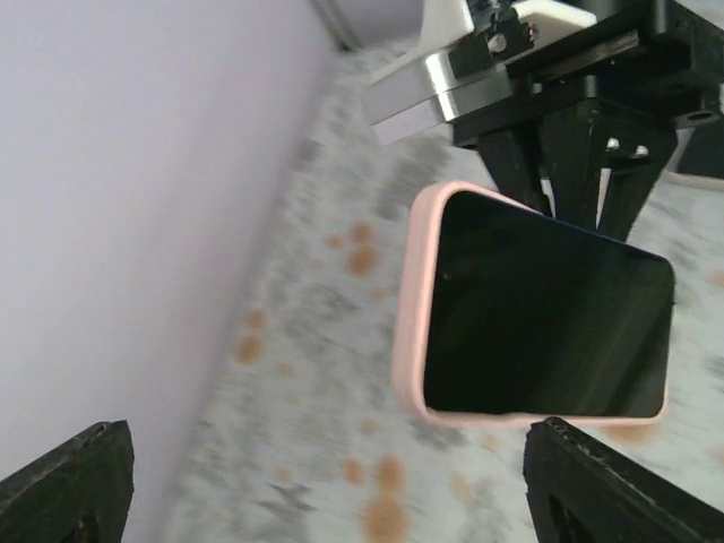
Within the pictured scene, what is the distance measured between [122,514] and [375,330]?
0.455m

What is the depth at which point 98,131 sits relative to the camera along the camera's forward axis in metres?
0.467

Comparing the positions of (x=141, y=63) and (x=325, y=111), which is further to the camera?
(x=325, y=111)

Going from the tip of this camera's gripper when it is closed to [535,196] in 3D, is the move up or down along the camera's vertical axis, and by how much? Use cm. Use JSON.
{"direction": "up", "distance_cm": 6.7}

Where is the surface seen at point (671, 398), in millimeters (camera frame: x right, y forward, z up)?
(234, 393, -97)

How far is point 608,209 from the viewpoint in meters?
0.219

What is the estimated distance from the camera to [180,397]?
56.8 centimetres

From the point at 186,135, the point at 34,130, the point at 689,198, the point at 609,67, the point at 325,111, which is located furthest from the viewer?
the point at 325,111

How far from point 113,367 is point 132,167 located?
0.697 feet

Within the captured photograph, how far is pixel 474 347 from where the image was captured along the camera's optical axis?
0.156 meters

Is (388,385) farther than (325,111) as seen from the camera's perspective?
No

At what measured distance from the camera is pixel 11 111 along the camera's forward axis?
0.397 m

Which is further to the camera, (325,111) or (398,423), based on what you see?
(325,111)

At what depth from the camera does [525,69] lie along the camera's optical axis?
19.9 cm

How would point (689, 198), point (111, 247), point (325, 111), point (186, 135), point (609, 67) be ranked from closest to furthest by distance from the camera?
point (609, 67), point (689, 198), point (111, 247), point (186, 135), point (325, 111)

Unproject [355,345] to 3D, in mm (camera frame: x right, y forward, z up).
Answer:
(-9, 541, -81)

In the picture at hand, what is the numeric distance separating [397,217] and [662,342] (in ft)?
1.296

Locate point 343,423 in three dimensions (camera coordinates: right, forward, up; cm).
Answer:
(-2.1, 50.5, -15.7)

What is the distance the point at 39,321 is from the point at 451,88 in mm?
433

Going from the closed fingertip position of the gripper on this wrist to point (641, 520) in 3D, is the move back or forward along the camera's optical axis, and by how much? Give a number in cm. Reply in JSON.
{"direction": "back", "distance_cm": 3.2}

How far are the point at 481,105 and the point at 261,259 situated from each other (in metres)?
0.537

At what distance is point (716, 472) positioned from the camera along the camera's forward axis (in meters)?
0.362

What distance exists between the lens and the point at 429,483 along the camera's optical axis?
442 millimetres

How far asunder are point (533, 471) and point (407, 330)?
59 mm

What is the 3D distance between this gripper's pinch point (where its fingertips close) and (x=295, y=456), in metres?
0.451

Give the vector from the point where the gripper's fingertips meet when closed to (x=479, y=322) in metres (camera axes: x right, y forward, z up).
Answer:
(0.043, 0.062, 0.018)

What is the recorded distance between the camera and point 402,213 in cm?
59.4
